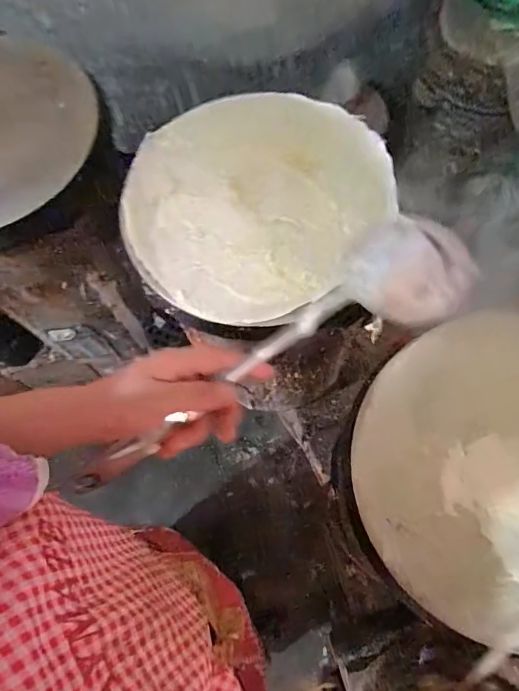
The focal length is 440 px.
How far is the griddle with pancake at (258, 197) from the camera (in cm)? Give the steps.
Endpoints: (118, 208), (399, 208)
Real span ≈ 38.8 cm
Span in pixels = 399 - 118 = 281 px
Distance from the camera = focal length × real span / span in pixels = 440 × 38.8 / 281 = 60.8 cm
